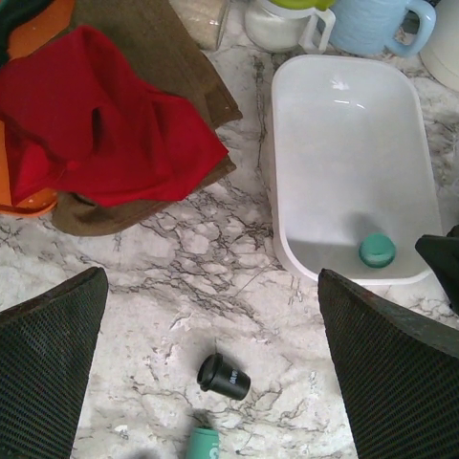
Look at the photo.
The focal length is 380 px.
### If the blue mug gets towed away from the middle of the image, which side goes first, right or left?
right

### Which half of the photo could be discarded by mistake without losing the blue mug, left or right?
left

